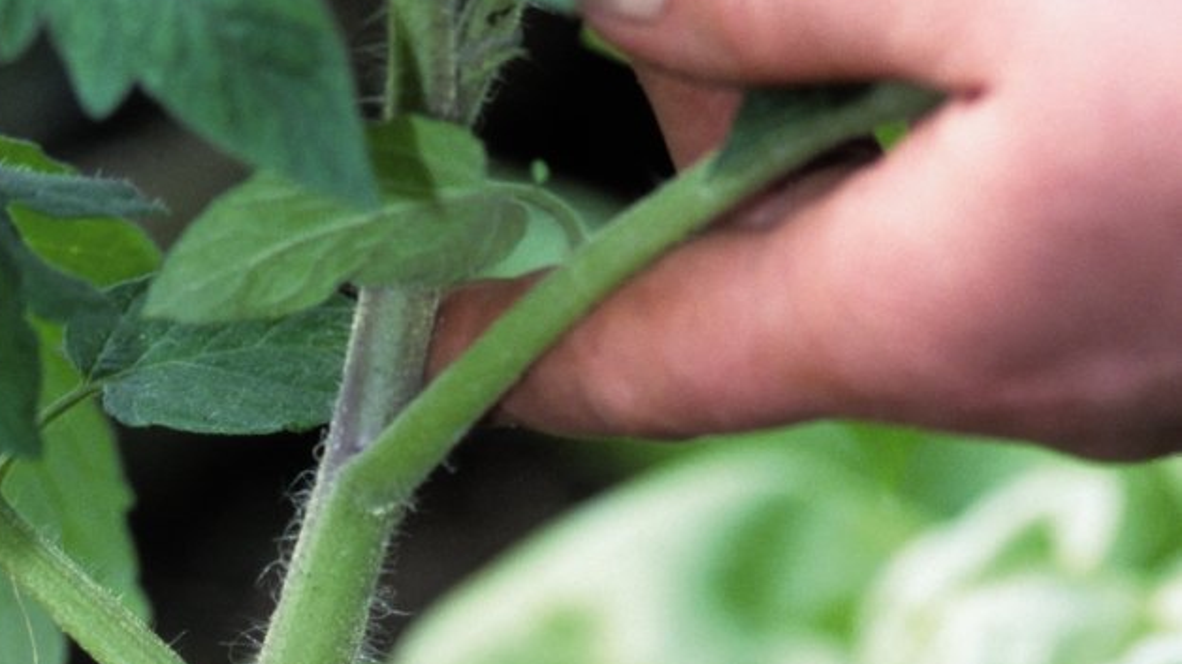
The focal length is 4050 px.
The camera depth at the green stem at column 603, row 279 is 43.2 cm.
